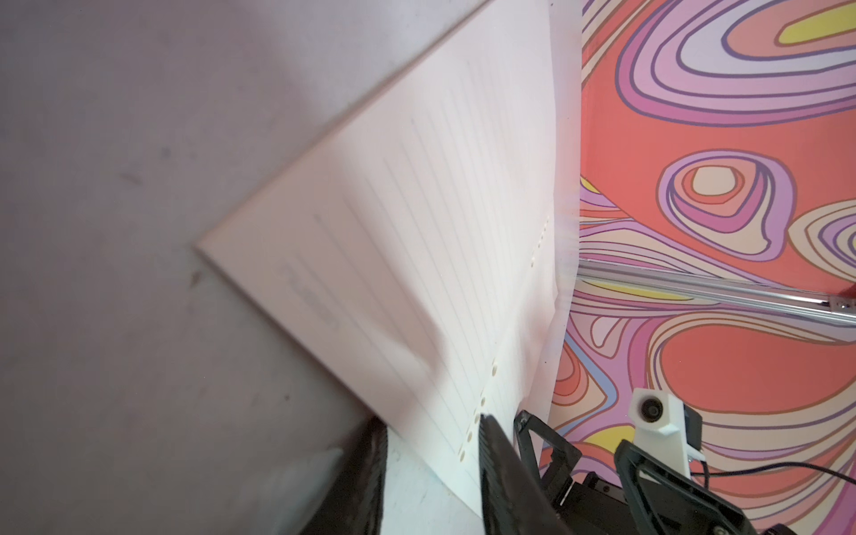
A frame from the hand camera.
Aligning the claw with the notebook near (x=390, y=248) in the gripper's frame takes 1.1 centimetres to the left and 5.5 centimetres up.
